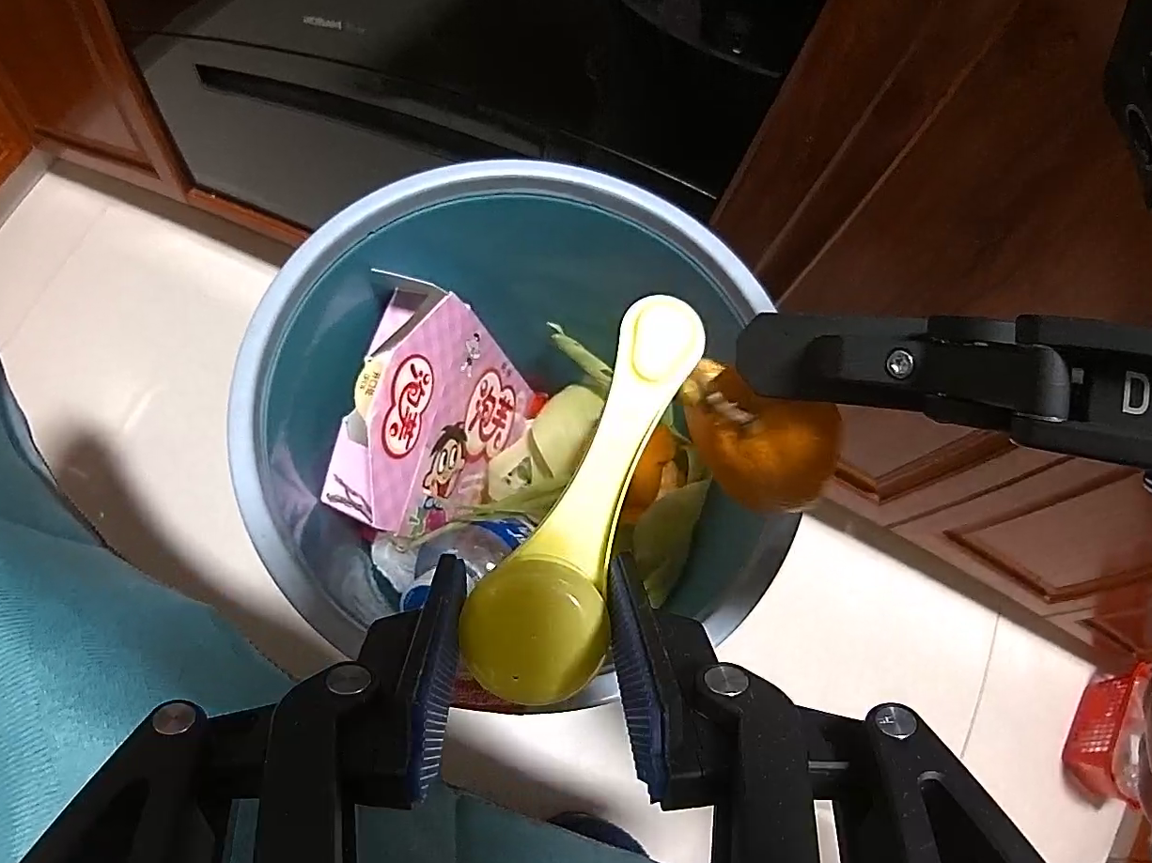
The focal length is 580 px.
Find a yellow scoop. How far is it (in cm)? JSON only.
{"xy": [535, 631], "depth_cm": 10.5}
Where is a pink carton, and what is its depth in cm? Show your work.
Position in the image: (441, 393)
Edge pixels: (404, 534), (462, 300)
Size in the image = √((462 − 404)² + (534 − 300)²) = 241 px
Actual size ≈ 11.3 cm
Distance from the camera = focal length × actual size / size in the image = 580 × 11.3 / 241 = 27.2 cm
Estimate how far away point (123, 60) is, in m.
0.40
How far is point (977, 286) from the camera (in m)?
0.27
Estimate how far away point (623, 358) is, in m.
0.12
